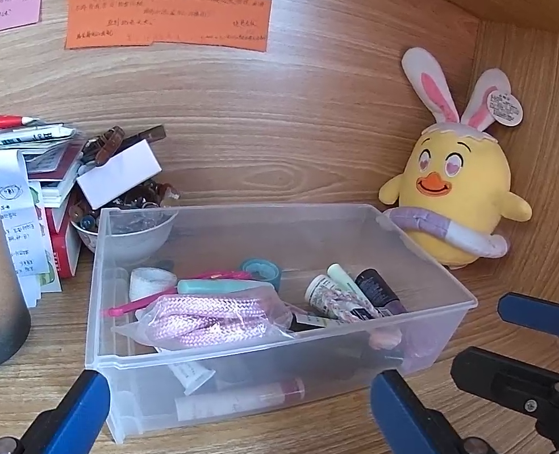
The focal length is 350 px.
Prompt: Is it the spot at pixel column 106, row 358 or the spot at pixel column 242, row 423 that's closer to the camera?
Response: the spot at pixel column 106, row 358

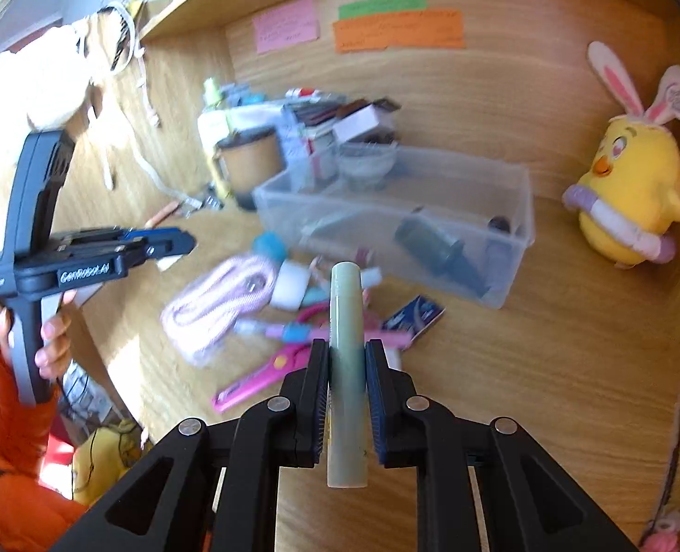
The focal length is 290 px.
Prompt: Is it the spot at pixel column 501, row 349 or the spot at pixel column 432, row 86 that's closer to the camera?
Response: the spot at pixel column 501, row 349

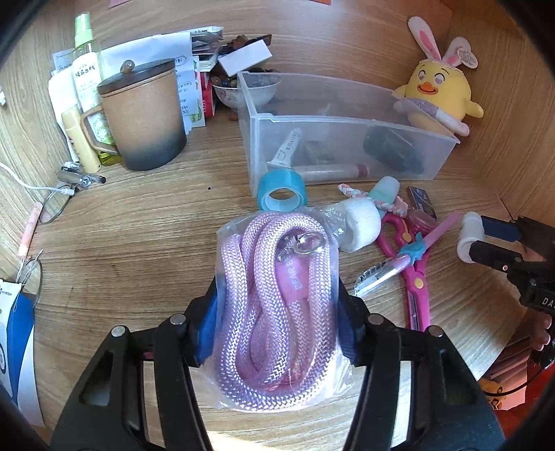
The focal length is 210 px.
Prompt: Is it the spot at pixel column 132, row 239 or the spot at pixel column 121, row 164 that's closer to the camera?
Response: the spot at pixel column 132, row 239

